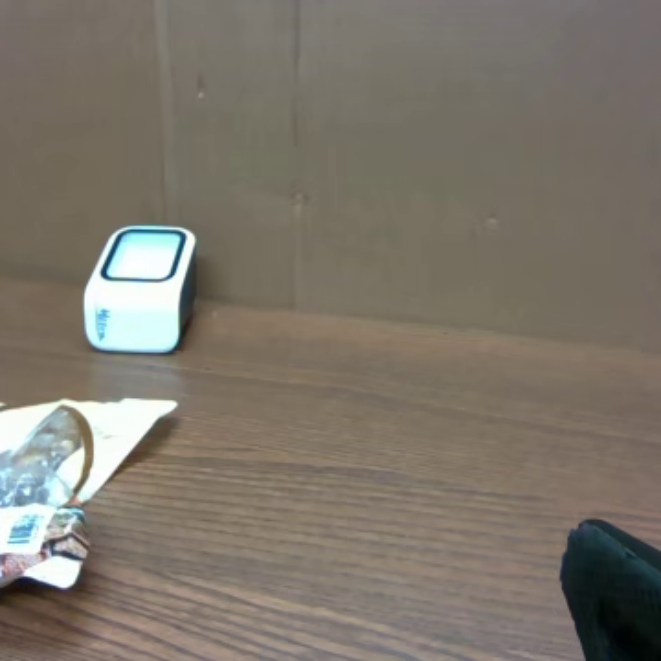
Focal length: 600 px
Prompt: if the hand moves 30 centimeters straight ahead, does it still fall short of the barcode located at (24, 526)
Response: No.

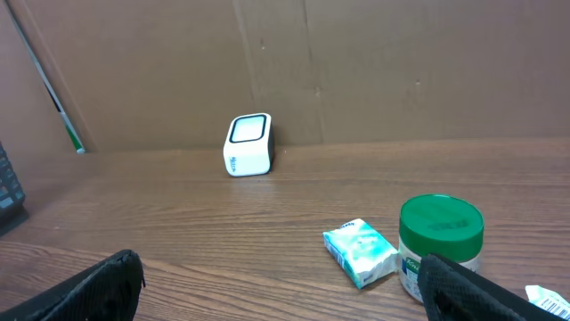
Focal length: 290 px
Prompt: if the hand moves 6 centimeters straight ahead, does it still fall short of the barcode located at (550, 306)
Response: Yes.

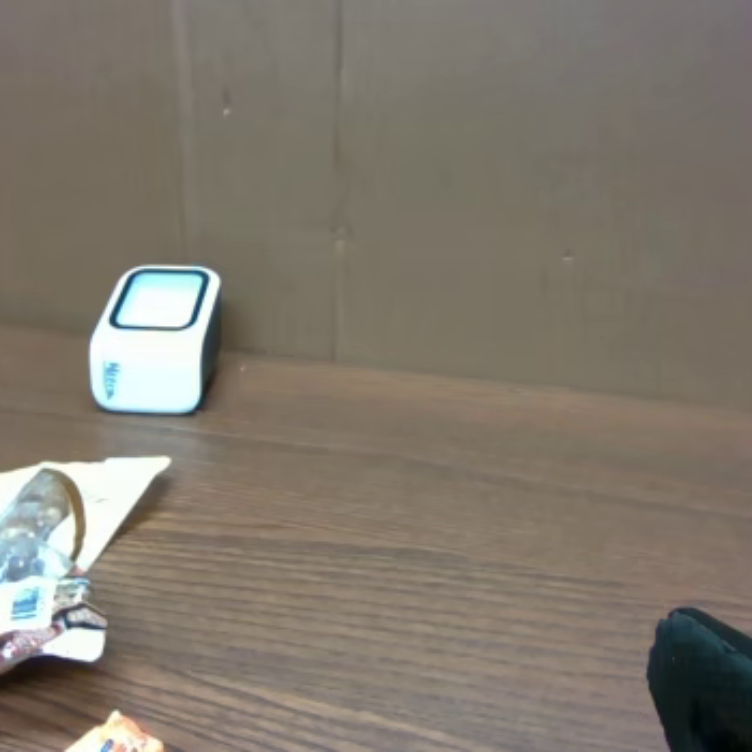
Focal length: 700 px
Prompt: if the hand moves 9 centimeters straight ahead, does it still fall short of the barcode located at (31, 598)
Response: Yes.

